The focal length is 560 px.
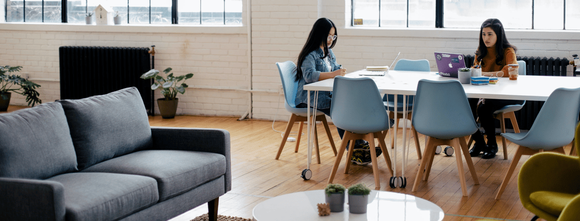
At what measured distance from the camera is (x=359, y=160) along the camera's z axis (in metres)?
4.39

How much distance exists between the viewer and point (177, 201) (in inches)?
108

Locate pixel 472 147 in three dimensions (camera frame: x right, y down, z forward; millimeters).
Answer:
(1598, 323, 4867)

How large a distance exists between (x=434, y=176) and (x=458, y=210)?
787mm

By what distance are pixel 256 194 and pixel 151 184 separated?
1.19 meters

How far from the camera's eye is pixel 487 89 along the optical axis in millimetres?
3557

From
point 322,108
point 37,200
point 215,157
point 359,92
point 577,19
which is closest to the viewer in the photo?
point 37,200

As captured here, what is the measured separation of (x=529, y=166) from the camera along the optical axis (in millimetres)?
2578

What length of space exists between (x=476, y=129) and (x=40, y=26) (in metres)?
6.15

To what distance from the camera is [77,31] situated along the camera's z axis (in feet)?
24.2

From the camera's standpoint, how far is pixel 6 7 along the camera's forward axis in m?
7.90

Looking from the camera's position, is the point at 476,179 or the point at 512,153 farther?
the point at 512,153

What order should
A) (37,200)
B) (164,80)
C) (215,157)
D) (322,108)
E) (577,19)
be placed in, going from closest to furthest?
(37,200) < (215,157) < (322,108) < (577,19) < (164,80)

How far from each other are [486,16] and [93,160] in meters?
4.53

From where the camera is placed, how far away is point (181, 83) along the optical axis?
7016mm

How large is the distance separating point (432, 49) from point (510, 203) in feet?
9.37

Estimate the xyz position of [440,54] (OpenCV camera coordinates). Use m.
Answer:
(1.17, -0.43, 4.31)

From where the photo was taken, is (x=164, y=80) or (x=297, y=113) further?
(x=164, y=80)

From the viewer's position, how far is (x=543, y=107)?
320cm

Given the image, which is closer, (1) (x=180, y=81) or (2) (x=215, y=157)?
(2) (x=215, y=157)

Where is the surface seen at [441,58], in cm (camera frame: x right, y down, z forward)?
(118, -41, 434)

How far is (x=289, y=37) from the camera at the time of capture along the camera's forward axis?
20.8 ft

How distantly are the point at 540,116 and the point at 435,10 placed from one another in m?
3.05
